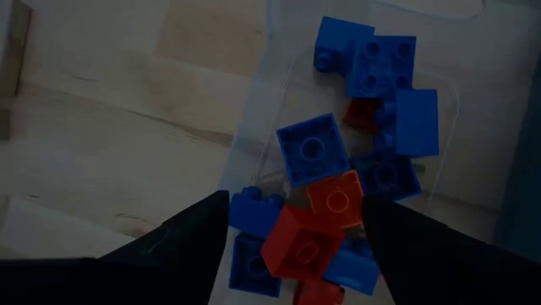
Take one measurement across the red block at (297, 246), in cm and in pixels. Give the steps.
Real span ~ 3.4 cm
Edges: (271, 232), (328, 263)
Span in the image = sqrt((328 - 271)**2 + (263 - 232)**2) = 65 px
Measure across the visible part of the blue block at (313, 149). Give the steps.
Real span ~ 3.2 cm
Edges: (285, 159), (342, 140)
Span in the image = sqrt((342 - 285)**2 + (159 - 140)**2) = 60 px
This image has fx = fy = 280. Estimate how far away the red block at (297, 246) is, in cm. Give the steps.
Depth = focal length * real span / span in the image = 280 * 3.4 / 65 = 14.6 cm
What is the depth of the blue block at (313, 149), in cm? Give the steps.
Depth = focal length * real span / span in the image = 280 * 3.2 / 60 = 14.9 cm
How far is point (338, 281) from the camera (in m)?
0.15
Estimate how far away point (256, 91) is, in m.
0.20
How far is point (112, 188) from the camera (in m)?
0.21
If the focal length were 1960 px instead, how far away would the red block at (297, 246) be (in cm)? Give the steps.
Depth = focal length * real span / span in the image = 1960 * 3.4 / 65 = 102.5 cm
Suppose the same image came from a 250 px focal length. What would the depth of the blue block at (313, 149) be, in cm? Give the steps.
Depth = focal length * real span / span in the image = 250 * 3.2 / 60 = 13.3 cm
